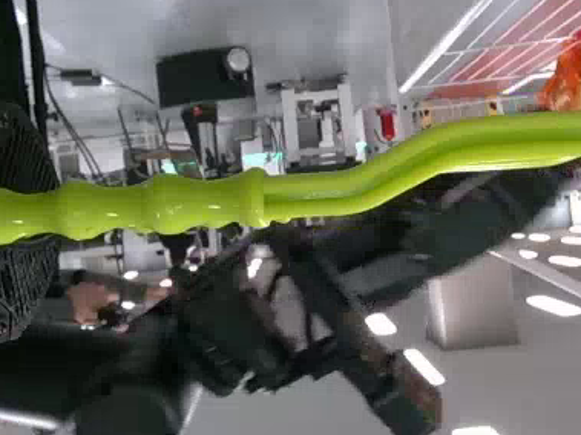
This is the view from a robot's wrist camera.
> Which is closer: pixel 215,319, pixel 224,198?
The nearer to the camera, of pixel 215,319 and pixel 224,198, is pixel 224,198.
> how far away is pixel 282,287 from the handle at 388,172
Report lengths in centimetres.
The handle at 388,172 and pixel 282,287 are 21.7 cm apart.
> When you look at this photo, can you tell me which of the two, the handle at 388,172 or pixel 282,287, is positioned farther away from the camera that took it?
In terms of distance to the camera, between the handle at 388,172 and pixel 282,287 the larger belongs to pixel 282,287.
